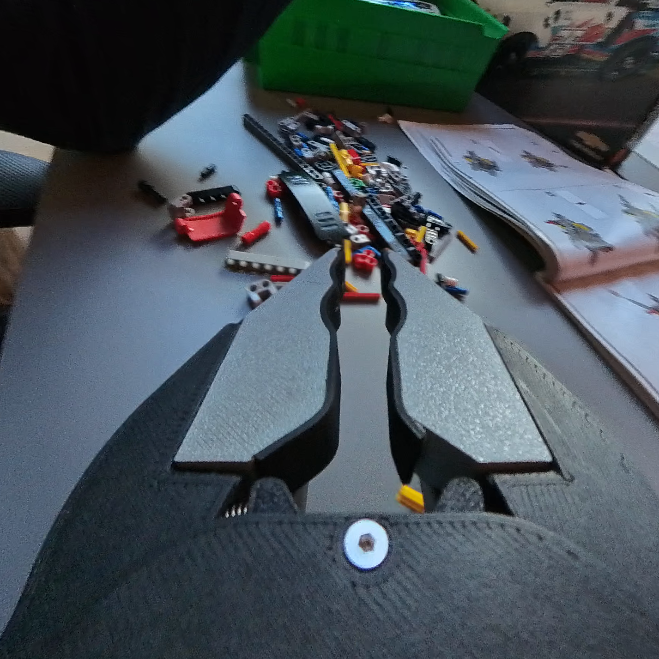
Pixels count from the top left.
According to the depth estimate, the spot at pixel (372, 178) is 321 mm from the camera.
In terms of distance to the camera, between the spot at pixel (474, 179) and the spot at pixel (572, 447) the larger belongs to the spot at pixel (474, 179).
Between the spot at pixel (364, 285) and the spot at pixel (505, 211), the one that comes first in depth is the spot at pixel (364, 285).
